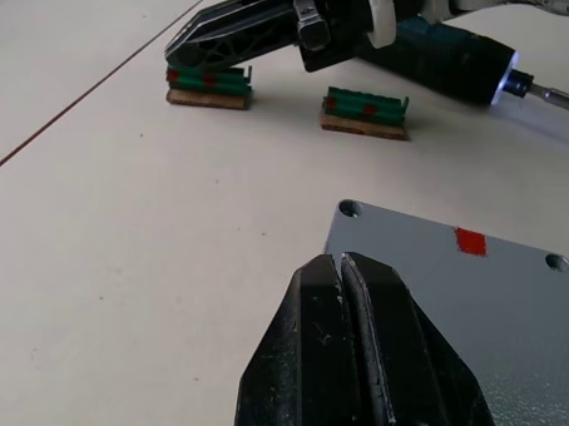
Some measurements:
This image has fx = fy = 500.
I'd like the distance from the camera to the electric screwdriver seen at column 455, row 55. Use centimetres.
~29.1 centimeters.

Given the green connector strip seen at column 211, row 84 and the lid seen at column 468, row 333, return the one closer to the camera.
The lid.

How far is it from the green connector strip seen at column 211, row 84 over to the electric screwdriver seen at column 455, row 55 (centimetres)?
~14.4 centimeters.

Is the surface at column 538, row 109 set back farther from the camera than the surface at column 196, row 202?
Yes.

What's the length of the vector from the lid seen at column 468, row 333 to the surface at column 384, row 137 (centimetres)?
~16.1 centimeters.

